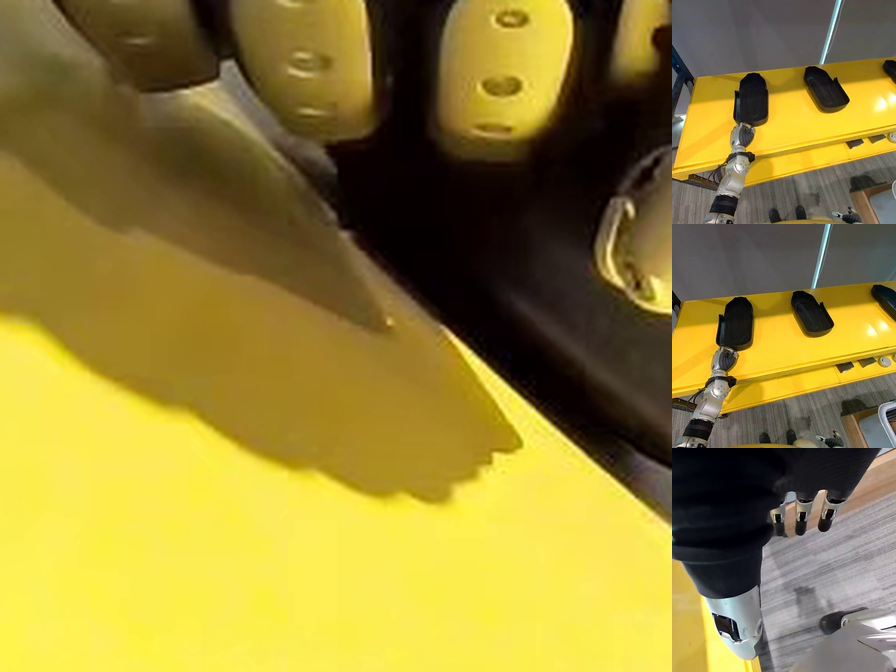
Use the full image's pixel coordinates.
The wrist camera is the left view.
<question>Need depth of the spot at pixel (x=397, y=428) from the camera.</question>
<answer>3.8 inches</answer>
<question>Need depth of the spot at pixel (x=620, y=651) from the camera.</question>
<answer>3.6 inches</answer>
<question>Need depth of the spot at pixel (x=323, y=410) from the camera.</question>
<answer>3.5 inches</answer>
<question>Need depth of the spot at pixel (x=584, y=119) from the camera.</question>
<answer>4.0 inches</answer>
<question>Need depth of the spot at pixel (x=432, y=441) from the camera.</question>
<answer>3.9 inches</answer>
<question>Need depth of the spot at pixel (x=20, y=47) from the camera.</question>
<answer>4.5 inches</answer>
